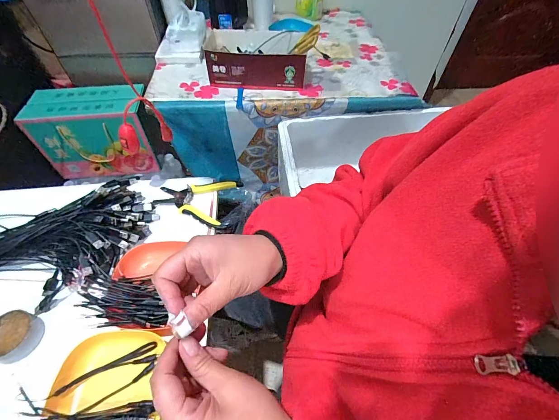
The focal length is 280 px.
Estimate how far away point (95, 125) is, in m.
0.848
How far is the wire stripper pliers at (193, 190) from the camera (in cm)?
55.1
